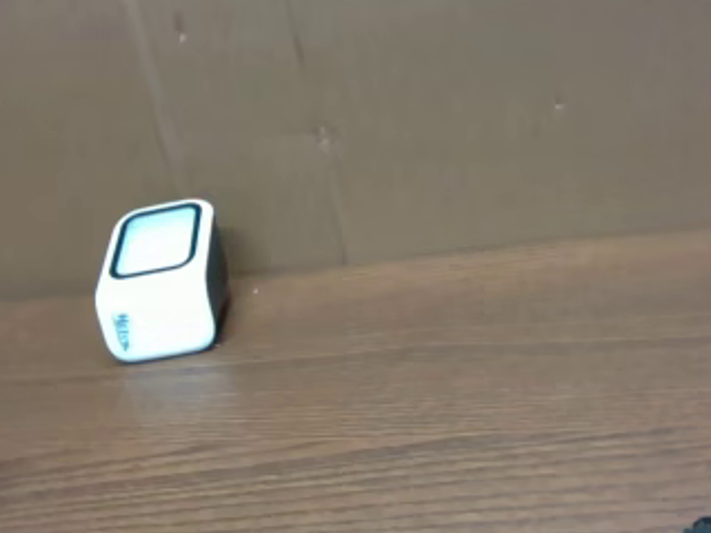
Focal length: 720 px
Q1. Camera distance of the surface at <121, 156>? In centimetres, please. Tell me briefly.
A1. 66.7 cm from the camera.

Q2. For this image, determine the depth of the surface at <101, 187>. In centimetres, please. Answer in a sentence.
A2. The camera is 68.7 cm from the surface at <101, 187>.

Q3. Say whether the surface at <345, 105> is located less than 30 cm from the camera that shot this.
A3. no

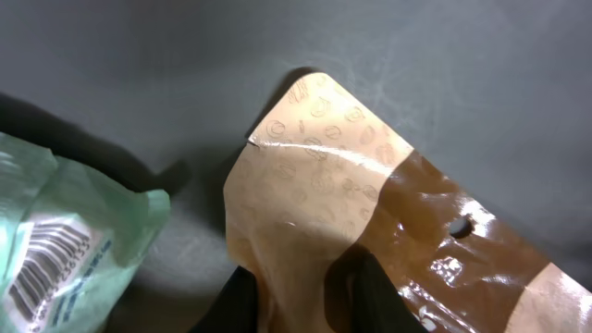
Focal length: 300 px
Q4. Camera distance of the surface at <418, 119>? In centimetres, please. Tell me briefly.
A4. 9.2 cm from the camera.

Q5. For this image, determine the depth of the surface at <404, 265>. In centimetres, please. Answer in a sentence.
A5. The camera is 9.8 cm from the surface at <404, 265>.

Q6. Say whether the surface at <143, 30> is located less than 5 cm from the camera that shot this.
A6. no

